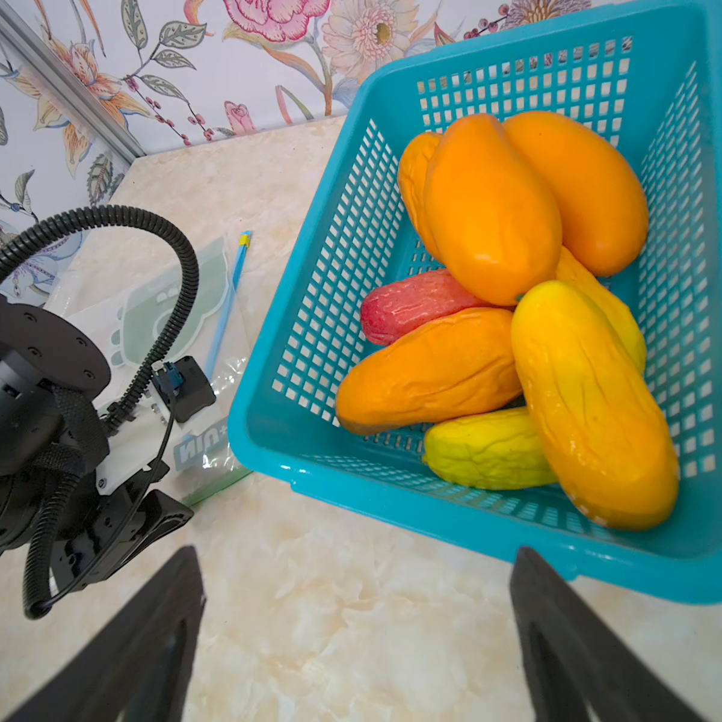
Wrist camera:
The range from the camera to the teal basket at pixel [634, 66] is thirty centimetres.
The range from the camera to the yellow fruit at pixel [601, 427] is eighteen centimetres.
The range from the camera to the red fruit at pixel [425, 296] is thirty centimetres.
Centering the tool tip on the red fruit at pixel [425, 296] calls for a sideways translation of five centimetres to the right.
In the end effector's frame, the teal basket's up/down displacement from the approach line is thirteen centimetres up.
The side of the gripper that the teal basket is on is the right.
